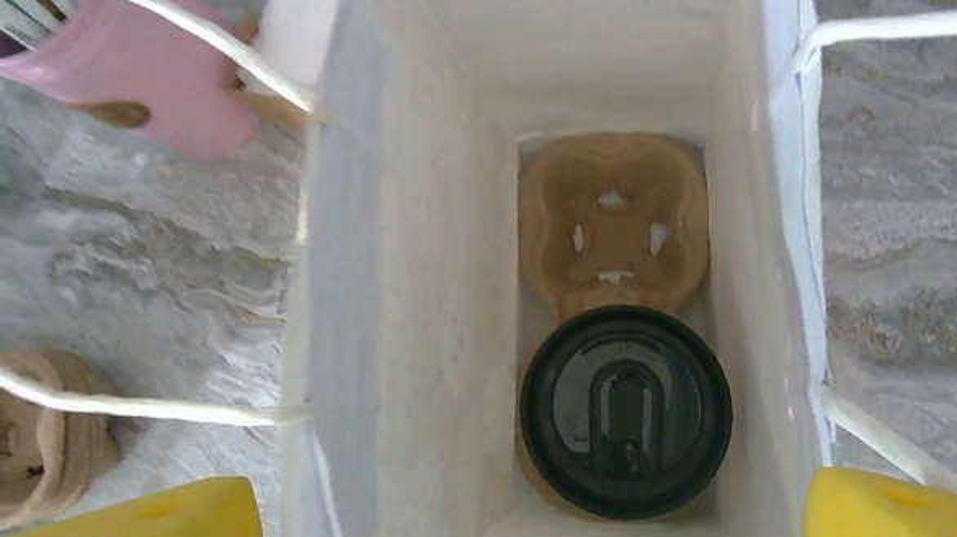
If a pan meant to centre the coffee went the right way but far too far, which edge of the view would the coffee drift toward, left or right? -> left
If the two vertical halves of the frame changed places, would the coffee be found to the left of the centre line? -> yes
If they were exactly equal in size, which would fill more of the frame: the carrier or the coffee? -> the coffee
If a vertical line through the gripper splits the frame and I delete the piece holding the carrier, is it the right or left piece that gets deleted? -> right
